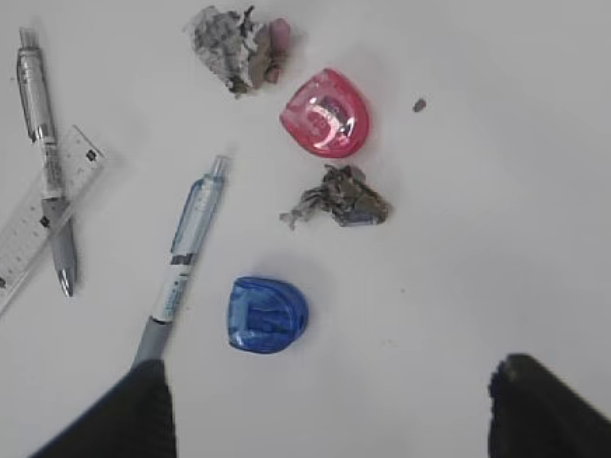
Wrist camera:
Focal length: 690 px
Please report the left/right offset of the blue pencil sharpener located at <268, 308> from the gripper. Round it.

From here, 1 inch left.

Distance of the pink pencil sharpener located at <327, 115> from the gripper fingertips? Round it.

9 inches from the fingertips.

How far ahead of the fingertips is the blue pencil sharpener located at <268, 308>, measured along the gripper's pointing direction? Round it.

8 inches.

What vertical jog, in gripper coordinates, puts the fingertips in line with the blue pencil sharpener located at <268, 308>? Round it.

The gripper should go 4 inches down.

